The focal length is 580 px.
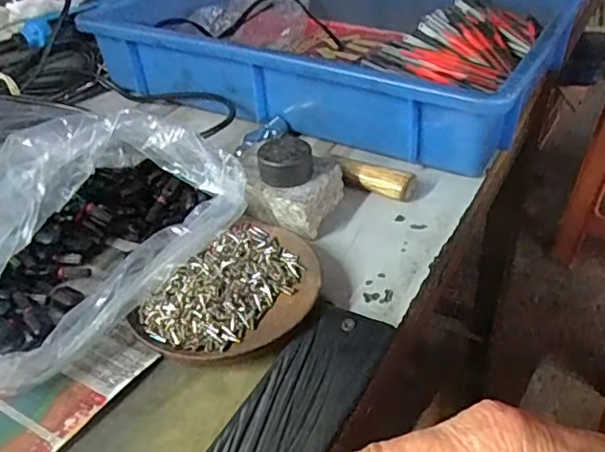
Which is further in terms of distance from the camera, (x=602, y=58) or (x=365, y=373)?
(x=602, y=58)

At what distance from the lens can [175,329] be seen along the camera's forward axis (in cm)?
32.8

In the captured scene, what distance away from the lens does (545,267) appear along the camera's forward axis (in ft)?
4.32

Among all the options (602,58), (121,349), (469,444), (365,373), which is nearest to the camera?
(469,444)

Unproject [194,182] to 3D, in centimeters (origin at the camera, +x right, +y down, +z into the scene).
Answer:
(-7.7, -3.2, 42.2)

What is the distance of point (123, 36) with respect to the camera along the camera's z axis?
0.55 metres

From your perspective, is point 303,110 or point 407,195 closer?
point 407,195

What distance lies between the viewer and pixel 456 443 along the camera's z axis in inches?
6.79

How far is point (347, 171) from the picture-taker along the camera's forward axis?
44.9 centimetres

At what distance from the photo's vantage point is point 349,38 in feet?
2.33

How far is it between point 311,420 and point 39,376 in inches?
5.65

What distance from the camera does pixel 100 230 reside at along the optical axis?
416 millimetres

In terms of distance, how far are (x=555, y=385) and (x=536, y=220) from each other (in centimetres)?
60.7

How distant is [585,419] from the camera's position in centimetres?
101.2

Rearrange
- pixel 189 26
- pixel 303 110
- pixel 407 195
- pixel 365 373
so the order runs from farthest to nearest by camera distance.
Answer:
pixel 189 26, pixel 303 110, pixel 407 195, pixel 365 373

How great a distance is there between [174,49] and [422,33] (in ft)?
0.74

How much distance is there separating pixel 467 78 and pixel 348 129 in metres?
0.10

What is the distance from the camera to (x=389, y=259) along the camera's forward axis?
1.265 feet

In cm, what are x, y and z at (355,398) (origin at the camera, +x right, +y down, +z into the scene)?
(2.7, 8.7, 29.5)

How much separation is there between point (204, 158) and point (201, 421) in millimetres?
192

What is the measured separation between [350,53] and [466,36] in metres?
0.17

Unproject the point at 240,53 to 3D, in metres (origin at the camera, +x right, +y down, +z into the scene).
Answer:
(-0.051, -0.144, 0.488)

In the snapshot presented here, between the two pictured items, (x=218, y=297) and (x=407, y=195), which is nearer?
(x=218, y=297)
